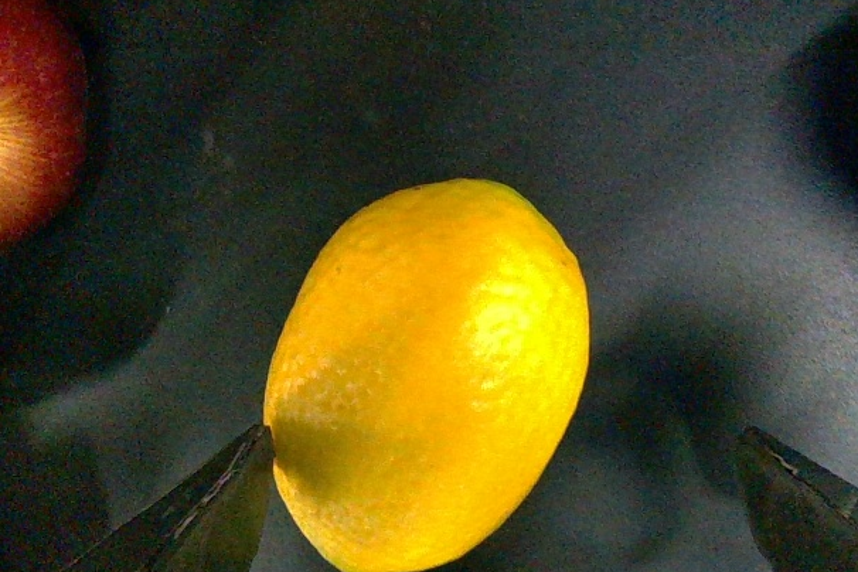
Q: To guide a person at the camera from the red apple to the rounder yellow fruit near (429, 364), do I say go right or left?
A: right
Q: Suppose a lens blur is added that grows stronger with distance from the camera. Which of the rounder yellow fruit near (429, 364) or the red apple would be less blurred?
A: the rounder yellow fruit
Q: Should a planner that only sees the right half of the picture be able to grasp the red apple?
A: no
